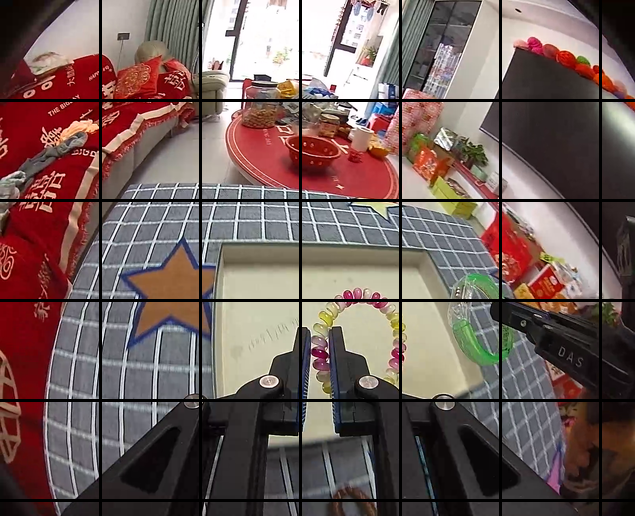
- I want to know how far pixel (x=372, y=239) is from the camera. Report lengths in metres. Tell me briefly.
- Pixel (x=372, y=239) lies at roughly 0.381 m from the camera.
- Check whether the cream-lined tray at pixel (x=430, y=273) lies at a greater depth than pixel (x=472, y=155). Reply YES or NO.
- NO
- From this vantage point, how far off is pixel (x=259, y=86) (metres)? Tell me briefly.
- In camera coordinates, pixel (x=259, y=86) has a depth of 0.774 m.
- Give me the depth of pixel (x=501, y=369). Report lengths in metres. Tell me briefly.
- The distance from the camera to pixel (x=501, y=369) is 0.275 m.
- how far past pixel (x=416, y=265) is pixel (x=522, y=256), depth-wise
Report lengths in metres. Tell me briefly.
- With pixel (x=416, y=265) set to zero depth, pixel (x=522, y=256) sits at 0.810 m.
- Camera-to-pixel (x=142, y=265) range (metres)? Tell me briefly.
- Pixel (x=142, y=265) appears at a camera distance of 0.250 m.
